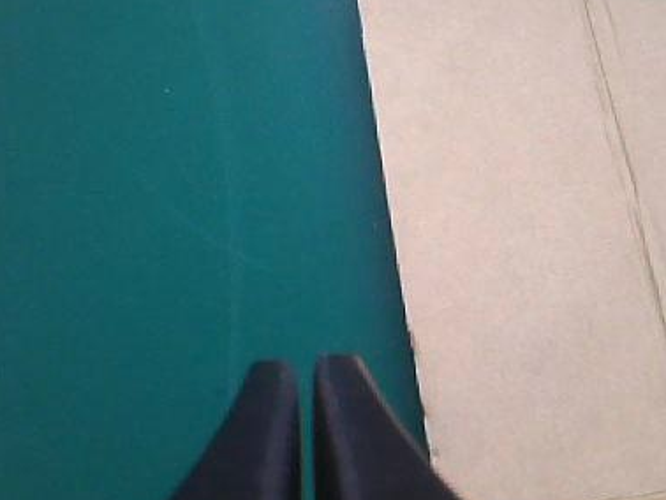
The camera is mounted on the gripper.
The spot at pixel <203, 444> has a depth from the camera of 16.0 inches.
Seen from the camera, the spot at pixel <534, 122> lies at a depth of 15.3 inches.
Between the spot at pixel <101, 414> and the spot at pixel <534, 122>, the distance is 9.7 inches.
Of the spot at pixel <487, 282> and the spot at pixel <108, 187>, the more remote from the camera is the spot at pixel <108, 187>.
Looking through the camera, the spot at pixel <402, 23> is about 16.4 inches away.
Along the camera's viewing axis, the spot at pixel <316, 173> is 16.4 inches out.
